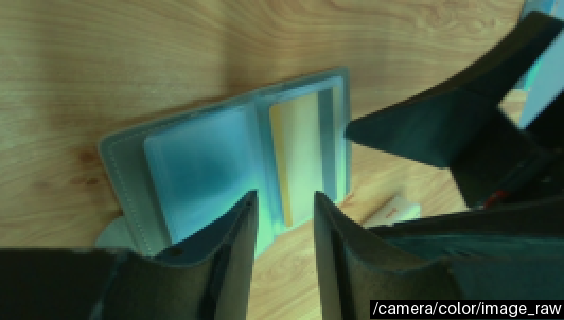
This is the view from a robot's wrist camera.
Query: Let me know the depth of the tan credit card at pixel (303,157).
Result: Around 18.5 centimetres
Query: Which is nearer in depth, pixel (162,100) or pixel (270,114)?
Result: Pixel (162,100)
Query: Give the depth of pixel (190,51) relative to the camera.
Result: Around 13.4 centimetres
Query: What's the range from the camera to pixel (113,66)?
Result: Around 11.7 centimetres
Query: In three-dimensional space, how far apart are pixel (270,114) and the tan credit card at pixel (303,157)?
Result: Around 3.9 centimetres
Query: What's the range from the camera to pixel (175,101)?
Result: Around 13.7 centimetres
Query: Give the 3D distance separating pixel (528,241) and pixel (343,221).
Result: Around 6.0 centimetres
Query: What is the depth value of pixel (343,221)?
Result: Around 10.2 centimetres
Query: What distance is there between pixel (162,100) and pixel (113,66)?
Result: Around 2.4 centimetres
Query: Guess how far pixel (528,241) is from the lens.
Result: Around 9.3 centimetres
